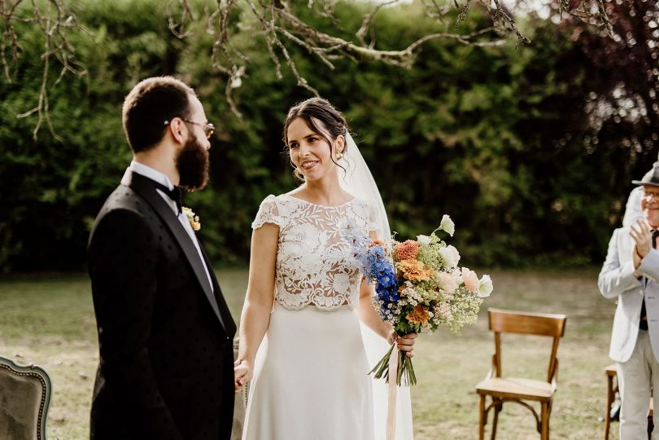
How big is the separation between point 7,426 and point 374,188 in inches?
87.5

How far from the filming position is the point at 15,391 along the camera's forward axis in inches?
118

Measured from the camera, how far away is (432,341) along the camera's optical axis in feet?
26.6

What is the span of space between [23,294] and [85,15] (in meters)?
5.07

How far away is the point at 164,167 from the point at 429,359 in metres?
5.58

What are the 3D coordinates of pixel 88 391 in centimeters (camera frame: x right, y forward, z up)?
(-220, 587, -156)

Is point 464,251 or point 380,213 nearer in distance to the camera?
point 380,213

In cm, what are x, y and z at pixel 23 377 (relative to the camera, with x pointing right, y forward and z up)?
(-143, 300, -73)

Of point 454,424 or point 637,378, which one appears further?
point 454,424

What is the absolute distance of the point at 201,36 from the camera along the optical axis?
11.7 metres

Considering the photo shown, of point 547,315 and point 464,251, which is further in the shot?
point 464,251

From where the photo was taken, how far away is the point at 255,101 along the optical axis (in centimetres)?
1255

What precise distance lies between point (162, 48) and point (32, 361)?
276 inches

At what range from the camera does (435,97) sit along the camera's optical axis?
1361cm

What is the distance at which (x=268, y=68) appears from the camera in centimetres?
1248

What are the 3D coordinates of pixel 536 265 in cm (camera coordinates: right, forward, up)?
(450, 1399, -98)

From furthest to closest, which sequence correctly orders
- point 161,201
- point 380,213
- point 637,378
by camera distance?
point 637,378
point 380,213
point 161,201

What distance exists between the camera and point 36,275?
11500 millimetres

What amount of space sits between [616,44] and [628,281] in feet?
30.1

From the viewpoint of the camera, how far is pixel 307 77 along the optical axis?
12.9 meters

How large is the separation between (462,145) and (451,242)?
2039mm

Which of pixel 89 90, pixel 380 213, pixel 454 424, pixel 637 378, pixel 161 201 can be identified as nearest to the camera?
pixel 161 201

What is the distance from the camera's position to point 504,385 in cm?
458
